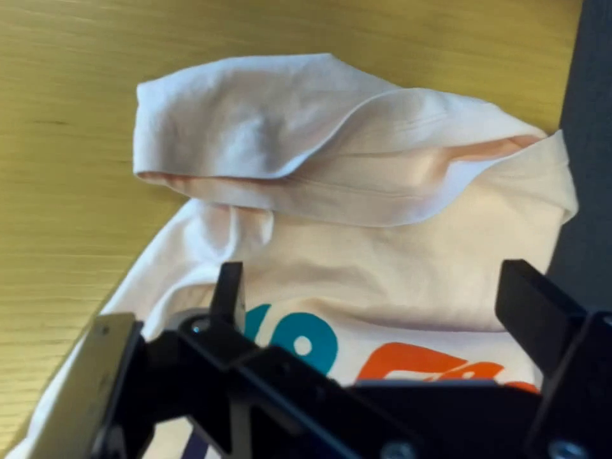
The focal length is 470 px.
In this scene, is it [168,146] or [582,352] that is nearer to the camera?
[582,352]

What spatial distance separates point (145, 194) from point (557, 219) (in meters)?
0.216

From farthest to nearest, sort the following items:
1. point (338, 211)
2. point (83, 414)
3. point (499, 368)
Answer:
point (499, 368) → point (338, 211) → point (83, 414)

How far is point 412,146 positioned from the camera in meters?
0.225

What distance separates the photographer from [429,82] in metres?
0.233

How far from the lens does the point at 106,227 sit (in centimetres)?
20.2

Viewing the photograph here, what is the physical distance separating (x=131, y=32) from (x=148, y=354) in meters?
0.141

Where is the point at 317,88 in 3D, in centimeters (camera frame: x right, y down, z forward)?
(0.5, -6.2, 20.7)

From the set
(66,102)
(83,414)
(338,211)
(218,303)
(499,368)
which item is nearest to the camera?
(83,414)

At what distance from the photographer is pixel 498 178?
245 millimetres

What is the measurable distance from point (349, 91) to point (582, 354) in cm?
14.8

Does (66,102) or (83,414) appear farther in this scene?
(66,102)

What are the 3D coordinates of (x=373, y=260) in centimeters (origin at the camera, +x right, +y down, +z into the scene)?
(3.4, 1.6, 23.8)

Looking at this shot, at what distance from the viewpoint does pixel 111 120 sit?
0.638ft

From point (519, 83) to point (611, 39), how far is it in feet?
3.596

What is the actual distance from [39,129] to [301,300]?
138mm

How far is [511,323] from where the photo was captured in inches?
6.11

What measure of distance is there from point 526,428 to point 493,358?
19.1 cm

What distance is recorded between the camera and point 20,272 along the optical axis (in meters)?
0.195

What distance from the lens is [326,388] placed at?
86mm

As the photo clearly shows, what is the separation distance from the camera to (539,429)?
75mm

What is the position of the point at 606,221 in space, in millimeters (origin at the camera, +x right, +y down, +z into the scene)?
(751, -20, 1200)

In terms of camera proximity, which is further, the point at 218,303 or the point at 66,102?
the point at 66,102
